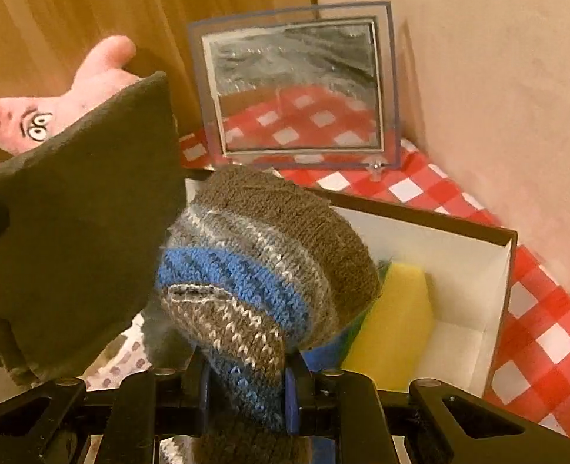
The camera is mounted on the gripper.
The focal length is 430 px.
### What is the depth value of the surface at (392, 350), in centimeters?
Around 26.0 cm.

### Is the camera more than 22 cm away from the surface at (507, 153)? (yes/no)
yes

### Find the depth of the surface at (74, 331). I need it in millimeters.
It's roughly 245 mm from the lens.

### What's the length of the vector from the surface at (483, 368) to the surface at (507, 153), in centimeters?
Looks like 21.5 cm.

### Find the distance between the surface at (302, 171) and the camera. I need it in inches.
Depth: 19.3 in.

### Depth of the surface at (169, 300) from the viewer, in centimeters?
Maybe 13.1 cm.

